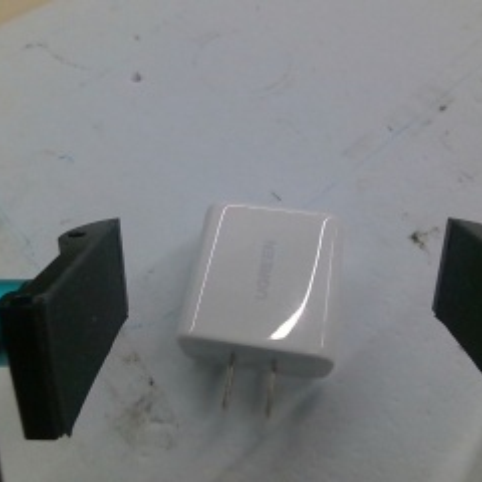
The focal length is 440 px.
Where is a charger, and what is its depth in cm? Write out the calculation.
Position in the image: (260, 306)
Opposite edges: (185, 301), (333, 318)
Span in pixels = √((333 - 185)² + (318 - 301)²) = 149 px
Actual span ≈ 4.2 cm
Distance = focal length · actual span / span in pixels = 440 · 4.2 / 149 = 12.4 cm
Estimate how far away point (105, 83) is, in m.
0.21
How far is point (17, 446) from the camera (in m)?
0.13
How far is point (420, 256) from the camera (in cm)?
16.2
